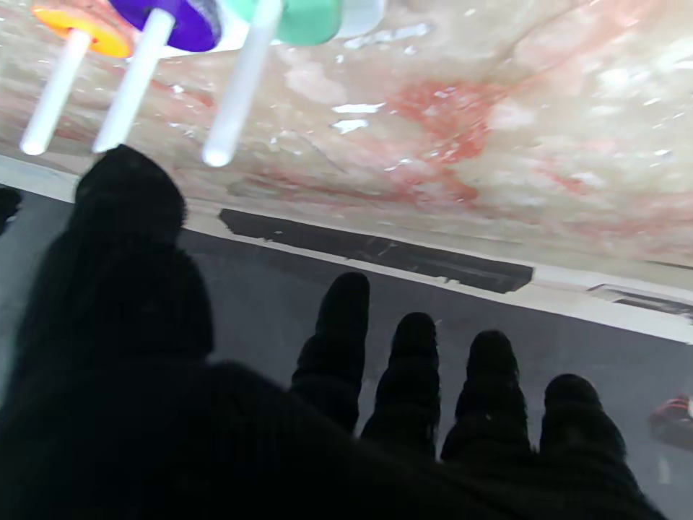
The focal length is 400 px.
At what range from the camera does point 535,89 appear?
199 millimetres

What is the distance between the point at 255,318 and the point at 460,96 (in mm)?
561

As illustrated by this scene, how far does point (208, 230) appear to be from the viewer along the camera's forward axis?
768 millimetres

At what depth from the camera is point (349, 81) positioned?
241 mm

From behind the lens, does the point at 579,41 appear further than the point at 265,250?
No

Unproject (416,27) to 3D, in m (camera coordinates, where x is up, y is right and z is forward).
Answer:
(0.110, 0.034, 0.183)

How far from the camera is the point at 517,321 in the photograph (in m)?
0.526

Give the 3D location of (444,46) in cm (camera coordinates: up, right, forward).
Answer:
(10.5, 4.9, 19.0)

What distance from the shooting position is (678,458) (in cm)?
40.7

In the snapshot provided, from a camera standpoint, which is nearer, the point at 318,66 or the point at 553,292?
the point at 318,66

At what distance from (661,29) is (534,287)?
0.423 meters

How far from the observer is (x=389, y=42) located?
0.198m

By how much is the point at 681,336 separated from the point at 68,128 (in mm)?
729

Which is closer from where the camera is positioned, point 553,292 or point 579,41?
point 579,41

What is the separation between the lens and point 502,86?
8.05 inches

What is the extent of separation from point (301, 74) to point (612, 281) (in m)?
0.421

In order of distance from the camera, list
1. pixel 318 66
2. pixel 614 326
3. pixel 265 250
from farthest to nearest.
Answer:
1. pixel 265 250
2. pixel 614 326
3. pixel 318 66

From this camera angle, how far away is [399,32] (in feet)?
0.621

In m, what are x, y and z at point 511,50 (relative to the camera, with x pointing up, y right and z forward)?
(0.099, 0.078, 0.178)

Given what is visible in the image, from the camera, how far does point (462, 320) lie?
0.557 metres

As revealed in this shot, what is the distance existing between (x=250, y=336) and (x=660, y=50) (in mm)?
651

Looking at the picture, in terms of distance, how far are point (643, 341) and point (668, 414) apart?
8.3cm

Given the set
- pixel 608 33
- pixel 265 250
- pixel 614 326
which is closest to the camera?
pixel 608 33
